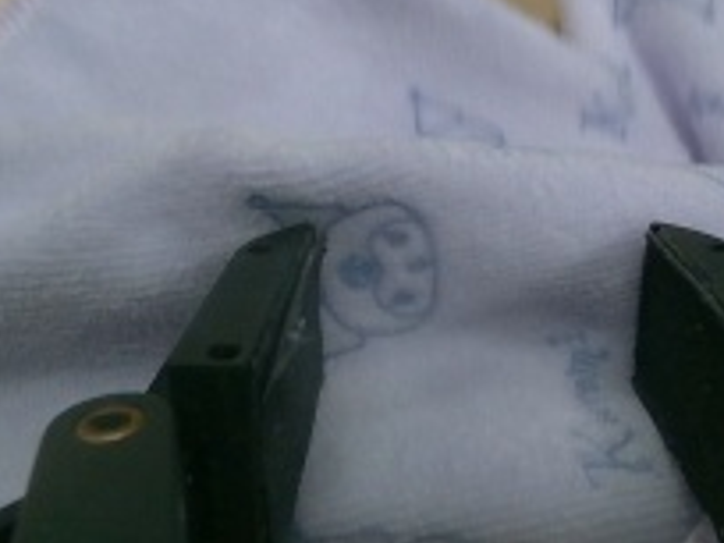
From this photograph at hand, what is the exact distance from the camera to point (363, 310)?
11.8 centimetres

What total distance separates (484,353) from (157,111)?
91 millimetres

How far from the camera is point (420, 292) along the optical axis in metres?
0.117

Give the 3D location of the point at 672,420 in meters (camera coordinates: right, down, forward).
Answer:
(0.038, 0.018, 0.093)

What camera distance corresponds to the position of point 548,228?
11.6 cm

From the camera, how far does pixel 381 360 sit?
0.118 meters

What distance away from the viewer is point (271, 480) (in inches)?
3.09

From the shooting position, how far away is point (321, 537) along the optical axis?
3.90 inches

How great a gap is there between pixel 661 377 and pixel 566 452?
0.055 feet

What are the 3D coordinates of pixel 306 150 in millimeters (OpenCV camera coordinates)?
(-8, -18, 113)

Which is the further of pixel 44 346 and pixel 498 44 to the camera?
pixel 498 44

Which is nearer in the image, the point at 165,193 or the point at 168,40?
the point at 165,193

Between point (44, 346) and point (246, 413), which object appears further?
point (44, 346)

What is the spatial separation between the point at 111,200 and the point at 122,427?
49mm

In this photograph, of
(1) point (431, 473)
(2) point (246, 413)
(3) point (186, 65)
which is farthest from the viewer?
(3) point (186, 65)

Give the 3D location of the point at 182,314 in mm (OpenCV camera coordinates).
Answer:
(-25, 6, 113)

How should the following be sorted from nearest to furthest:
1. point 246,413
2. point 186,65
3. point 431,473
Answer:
point 246,413 < point 431,473 < point 186,65

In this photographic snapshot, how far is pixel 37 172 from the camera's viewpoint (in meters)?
0.134

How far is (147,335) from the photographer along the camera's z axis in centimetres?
11.4

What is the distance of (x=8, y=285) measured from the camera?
0.105 m

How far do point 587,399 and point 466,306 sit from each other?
0.023m

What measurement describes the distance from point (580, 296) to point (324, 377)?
0.136 ft

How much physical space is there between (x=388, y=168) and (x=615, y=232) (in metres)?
0.037
